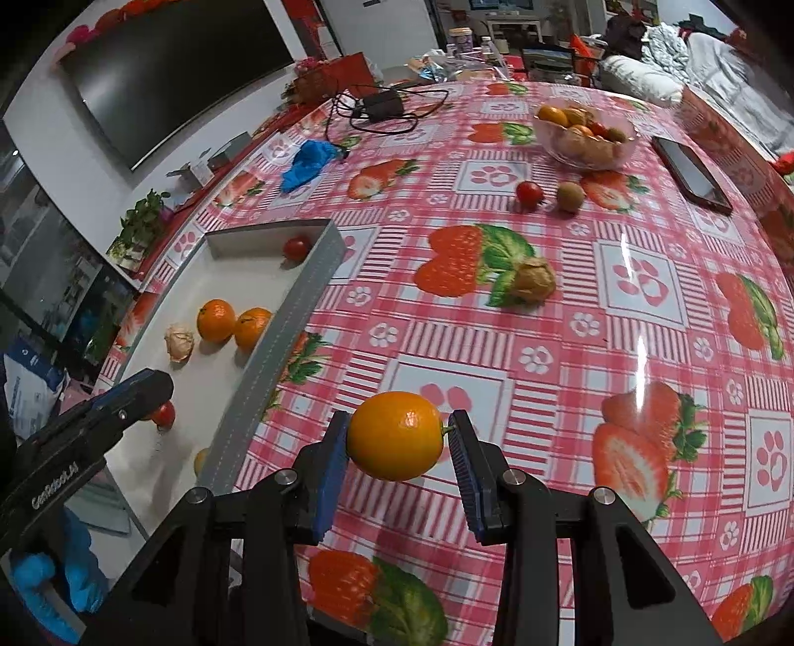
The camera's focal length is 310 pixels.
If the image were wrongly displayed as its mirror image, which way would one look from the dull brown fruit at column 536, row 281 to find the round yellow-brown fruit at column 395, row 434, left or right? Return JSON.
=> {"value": "right"}
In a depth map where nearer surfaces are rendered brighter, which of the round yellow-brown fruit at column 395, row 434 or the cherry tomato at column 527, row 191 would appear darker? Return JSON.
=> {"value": "the cherry tomato"}
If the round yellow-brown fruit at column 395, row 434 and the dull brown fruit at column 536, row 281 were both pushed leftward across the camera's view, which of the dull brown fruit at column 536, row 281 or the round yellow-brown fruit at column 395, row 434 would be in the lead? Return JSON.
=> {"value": "the round yellow-brown fruit"}
